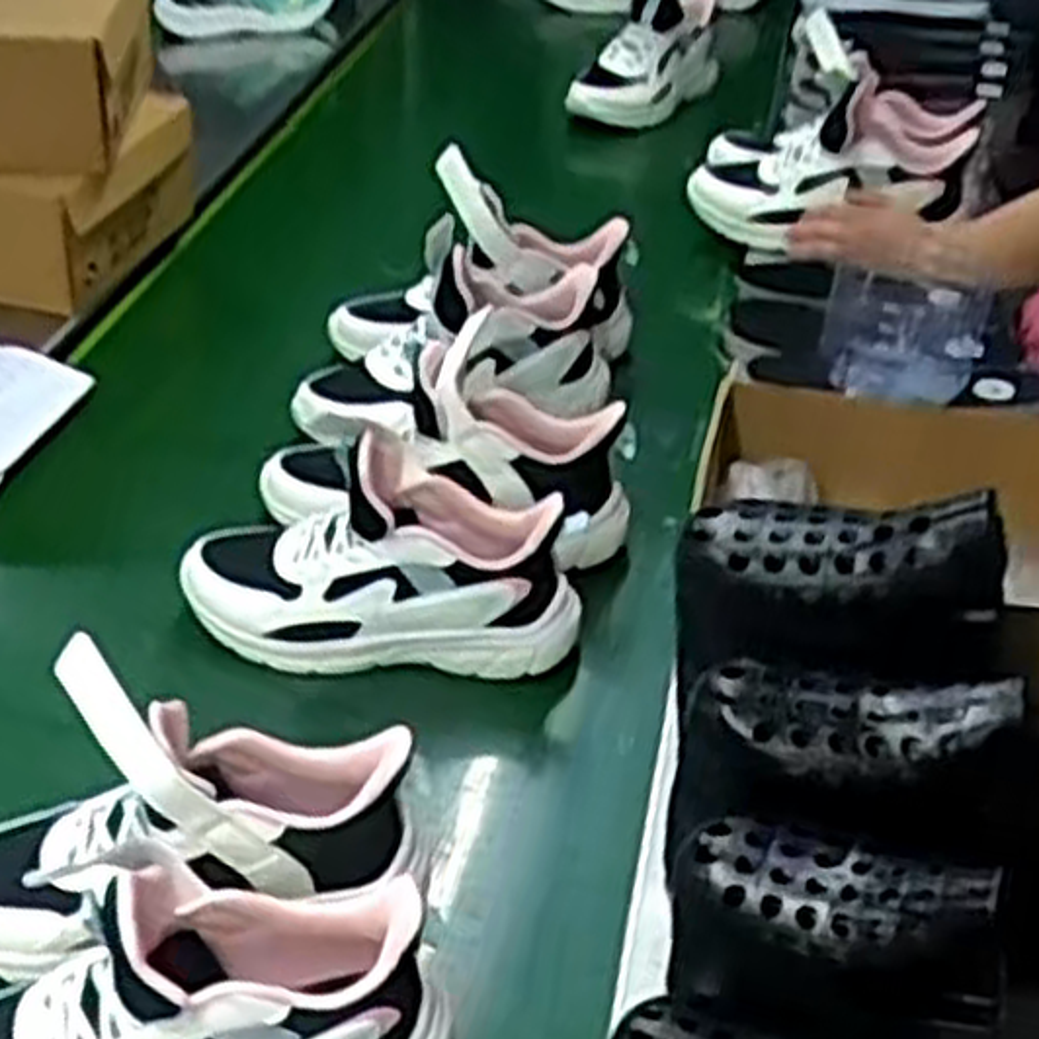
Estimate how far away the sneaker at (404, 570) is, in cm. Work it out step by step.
Edge pixels: (177, 583), (581, 598)
Real size parallel to the image plane ≈ 26.3 cm
Size in pixels = √((581 - 177)² + (598 - 583)²) = 404 px
Focal length ≈ 1440 px
Distance = focal length × real size / size in pixels = 1440 × 26.3 / 404 = 93.7 cm
